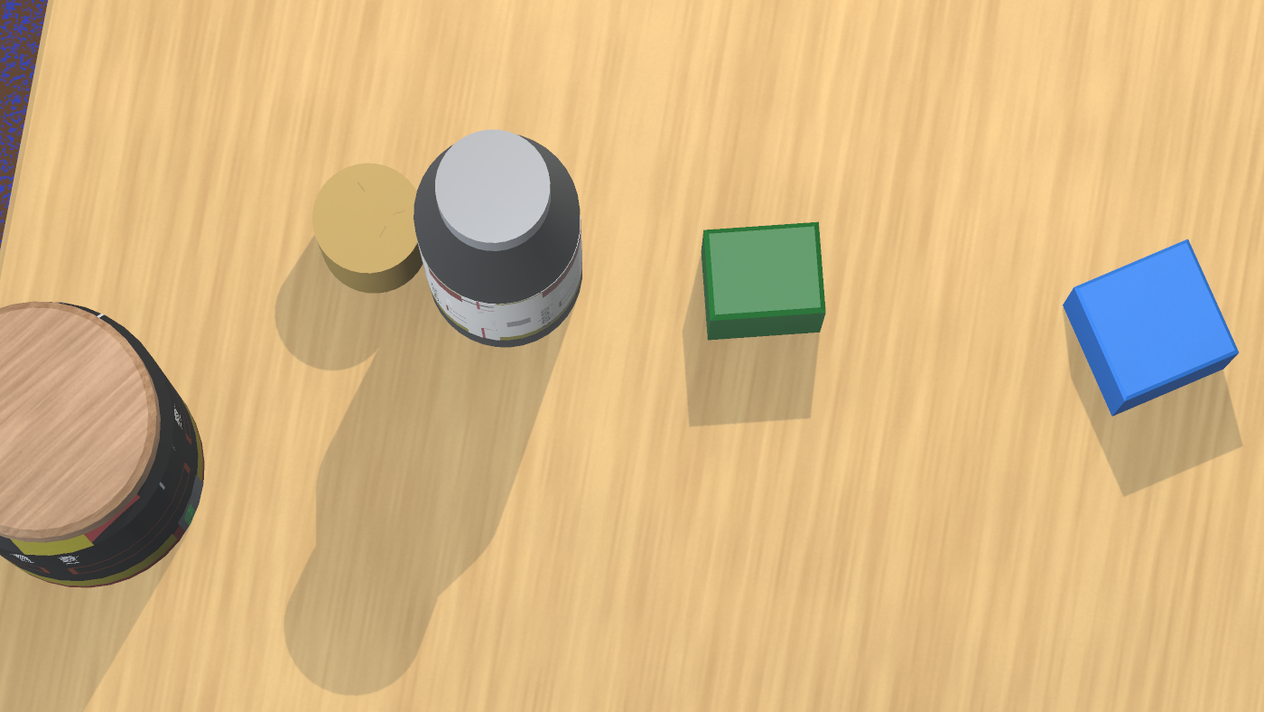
Q1. Checking: how far is the bottle at x=500, y=238 from my camera right now?
A1. 1.20 meters

Q2. What depth would a depth sensor at the camera report for the cylinder at x=367, y=228?
A2. 1.30 meters

Q3. i need the depth for the block at x=1150, y=327
A3. 1.30 meters

